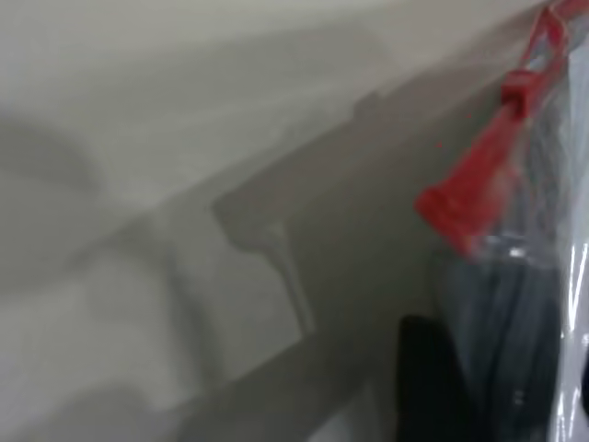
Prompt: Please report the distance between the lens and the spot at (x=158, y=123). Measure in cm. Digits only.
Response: 10.6

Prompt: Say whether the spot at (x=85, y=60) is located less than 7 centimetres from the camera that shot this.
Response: no

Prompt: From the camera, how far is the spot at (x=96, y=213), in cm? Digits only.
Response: 9.7

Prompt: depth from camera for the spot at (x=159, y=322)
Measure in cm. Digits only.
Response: 10.4

